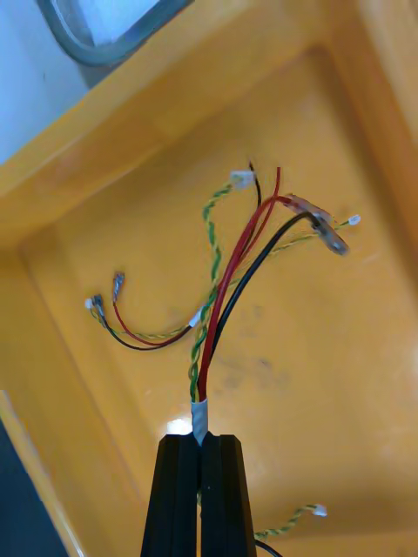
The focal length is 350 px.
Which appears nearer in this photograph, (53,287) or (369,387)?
(369,387)

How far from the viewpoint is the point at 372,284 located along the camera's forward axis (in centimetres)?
20.2

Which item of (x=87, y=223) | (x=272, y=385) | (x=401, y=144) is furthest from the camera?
(x=87, y=223)

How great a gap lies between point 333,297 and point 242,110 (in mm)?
126

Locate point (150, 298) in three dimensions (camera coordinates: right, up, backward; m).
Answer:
(-0.038, -0.015, -0.254)

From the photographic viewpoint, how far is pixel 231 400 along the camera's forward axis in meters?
0.249

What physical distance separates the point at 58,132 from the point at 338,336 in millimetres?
199

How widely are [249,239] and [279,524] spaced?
21.8 centimetres

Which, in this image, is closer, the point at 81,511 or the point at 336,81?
the point at 336,81

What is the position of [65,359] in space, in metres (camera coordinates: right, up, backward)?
(-0.115, -0.068, -0.289)

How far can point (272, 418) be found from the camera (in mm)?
241

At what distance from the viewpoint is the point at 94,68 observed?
0.237 metres

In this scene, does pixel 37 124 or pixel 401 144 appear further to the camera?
pixel 37 124

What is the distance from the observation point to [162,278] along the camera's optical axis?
0.810 ft

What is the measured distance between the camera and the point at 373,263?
199mm

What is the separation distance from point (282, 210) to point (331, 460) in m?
0.173

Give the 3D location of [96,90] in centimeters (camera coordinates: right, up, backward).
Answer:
(-5.2, 9.2, -16.7)

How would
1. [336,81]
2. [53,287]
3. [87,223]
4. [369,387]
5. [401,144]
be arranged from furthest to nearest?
[53,287] > [87,223] > [369,387] > [336,81] > [401,144]

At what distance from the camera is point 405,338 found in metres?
0.202

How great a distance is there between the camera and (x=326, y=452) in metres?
0.234

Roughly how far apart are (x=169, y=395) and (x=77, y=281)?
0.116 m

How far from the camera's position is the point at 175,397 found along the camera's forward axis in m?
0.265

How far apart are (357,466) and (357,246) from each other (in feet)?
0.486
